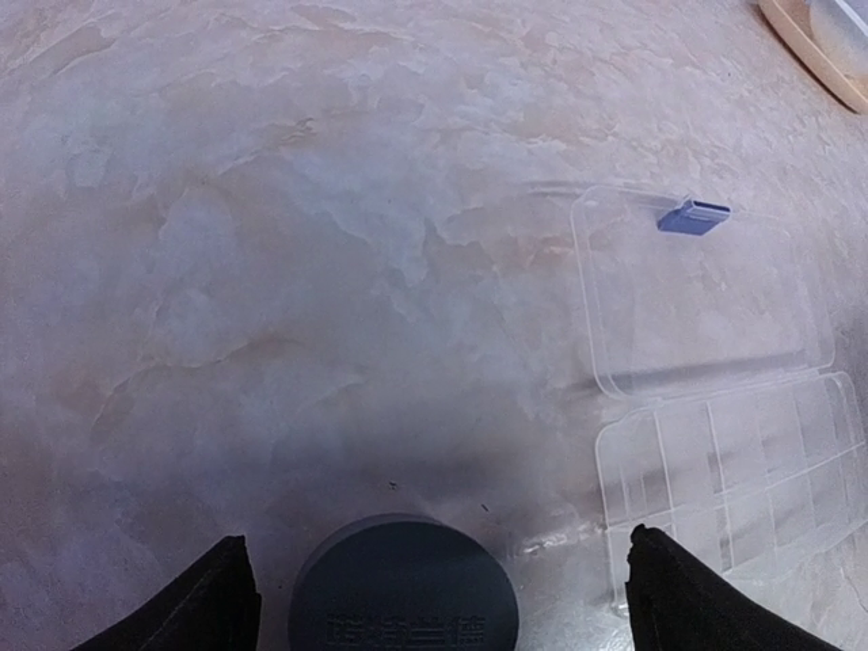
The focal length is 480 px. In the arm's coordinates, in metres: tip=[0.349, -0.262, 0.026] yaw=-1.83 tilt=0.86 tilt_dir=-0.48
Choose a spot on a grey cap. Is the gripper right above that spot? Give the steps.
Grey cap: at (403, 590)
Going straight down, the gripper lands at: (441, 563)
Offset right in the picture ≈ -0.009 m
Offset up in the picture ≈ -0.005 m
Picture right, in the arm's axes = (cos(yaw), sin(yaw)) = (cos(-1.83), sin(-1.83)) = (-0.256, -0.967)
Picture up, in the arm's axes = (-sin(yaw), cos(yaw)) = (0.967, -0.256)
Move = offset right × picture right + offset up × picture up = -0.009 × (-0.256, -0.967) + (-0.005) × (0.967, -0.256) = (-0.003, 0.010) m
New position = tip + move = (0.349, -0.262) + (-0.003, 0.010) = (0.346, -0.252) m
Distance to move = √((-0.003)² + 0.010²) = 0.010 m
Lined up (within 0.02 m)? 0.010 < 0.02, so yes
